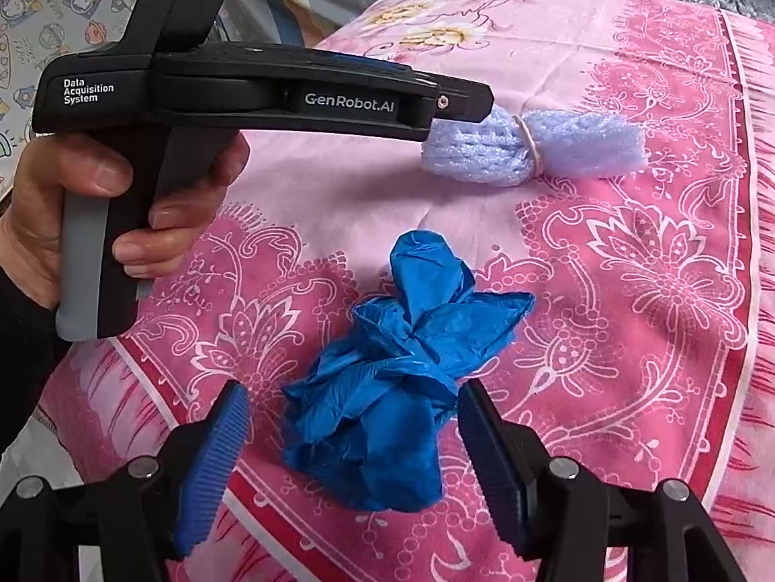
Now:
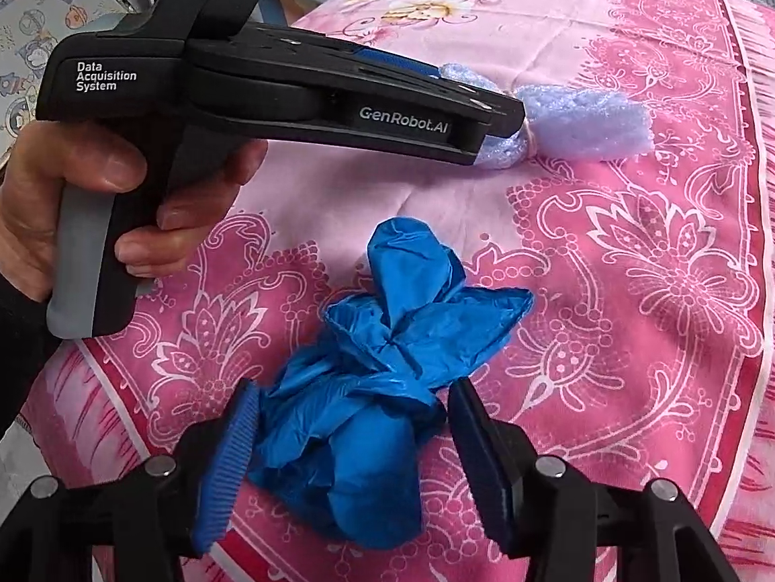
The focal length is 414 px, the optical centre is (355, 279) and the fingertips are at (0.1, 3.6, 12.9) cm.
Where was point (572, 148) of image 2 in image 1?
[574, 167]
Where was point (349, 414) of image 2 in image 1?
[377, 395]
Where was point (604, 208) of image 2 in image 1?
[602, 220]
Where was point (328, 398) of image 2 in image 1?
[359, 379]
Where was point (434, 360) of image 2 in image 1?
[449, 351]
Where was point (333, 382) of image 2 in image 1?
[363, 366]
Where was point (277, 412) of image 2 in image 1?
[314, 395]
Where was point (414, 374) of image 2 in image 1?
[433, 362]
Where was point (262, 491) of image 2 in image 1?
[294, 471]
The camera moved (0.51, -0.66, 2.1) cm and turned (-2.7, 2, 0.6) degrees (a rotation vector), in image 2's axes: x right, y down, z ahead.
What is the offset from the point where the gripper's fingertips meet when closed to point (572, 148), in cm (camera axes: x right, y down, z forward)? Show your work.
In image 1: (574, 167)
Lens distortion: too large to triangulate
Estimated depth ≈ 16.2 cm
Right of the camera ≈ 9.8 cm
Down from the camera ≈ -5.9 cm
Offset = (right, down, depth) - fingertips = (9.8, -5.9, 16.2) - (0.1, 3.6, 12.9) = (9.7, -9.5, 3.3) cm
Between the fingers? no
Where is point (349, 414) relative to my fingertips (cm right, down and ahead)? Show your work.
In image 1: (377, 395)
Lens distortion: small
With the camera's turn undone = (377, 395) rotated by (2.7, -2, -0.6) degrees = (363, 374)
Disparity in y = 374 - 414 = -40 px
Pixels from centre = 374 - 279 = 95 px
Depth = (focal length * move down - pixels from centre * move ahead) / disparity = (414 * (-0.66) - 95 * 2.1) / (-40) = (-273.24 - 199.5) / (-40) = -472.74 / (-40) = 11.8 cm
Right of the camera ≈ -0.2 cm
Down from the camera ≈ 4.0 cm
Offset = (right, down, depth) - fingertips = (-0.2, 4.0, 11.8) - (0.1, 3.6, 12.9) = (-0.3, 0.4, -1.1) cm
Between the fingers? yes
